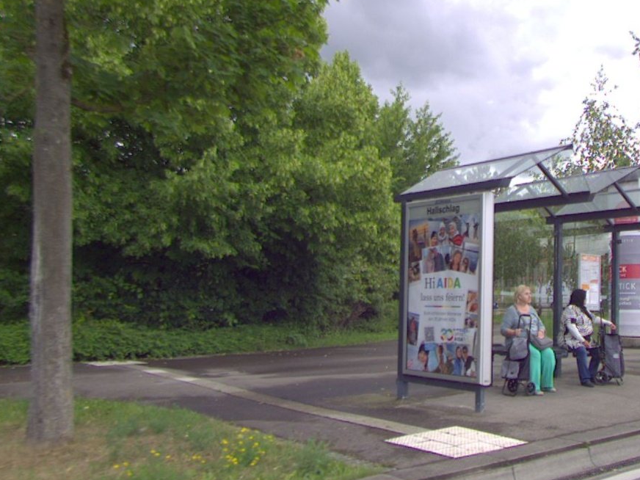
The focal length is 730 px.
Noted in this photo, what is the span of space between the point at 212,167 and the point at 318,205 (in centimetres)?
280

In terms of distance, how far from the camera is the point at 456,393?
8.77 meters

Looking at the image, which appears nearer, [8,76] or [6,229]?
[8,76]

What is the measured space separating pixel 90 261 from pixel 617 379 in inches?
427

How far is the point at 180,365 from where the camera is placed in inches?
493

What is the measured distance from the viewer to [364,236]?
16834mm

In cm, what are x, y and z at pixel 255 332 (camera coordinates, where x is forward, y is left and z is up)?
(1733, 148, -209)

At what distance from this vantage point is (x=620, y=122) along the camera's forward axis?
21.6 meters

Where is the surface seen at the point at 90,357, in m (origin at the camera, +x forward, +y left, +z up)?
(14.40, 4.35, -2.17)

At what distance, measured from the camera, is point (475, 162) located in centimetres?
878

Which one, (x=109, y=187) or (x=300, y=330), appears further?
(x=300, y=330)

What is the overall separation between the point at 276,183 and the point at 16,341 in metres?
5.70

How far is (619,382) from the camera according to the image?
9.51 meters

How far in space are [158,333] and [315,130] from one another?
22.8 ft

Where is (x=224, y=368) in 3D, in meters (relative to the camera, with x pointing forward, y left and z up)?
(12.22, 1.56, -2.05)

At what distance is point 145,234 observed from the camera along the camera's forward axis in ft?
49.1

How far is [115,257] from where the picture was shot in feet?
53.6

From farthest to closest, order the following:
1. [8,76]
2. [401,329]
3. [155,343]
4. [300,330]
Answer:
1. [300,330]
2. [155,343]
3. [401,329]
4. [8,76]

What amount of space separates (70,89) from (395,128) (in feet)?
79.8

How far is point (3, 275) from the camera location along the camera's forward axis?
15.5m

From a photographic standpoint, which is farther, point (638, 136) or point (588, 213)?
point (638, 136)

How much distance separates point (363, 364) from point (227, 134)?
577cm

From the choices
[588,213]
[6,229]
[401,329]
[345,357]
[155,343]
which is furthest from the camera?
[6,229]
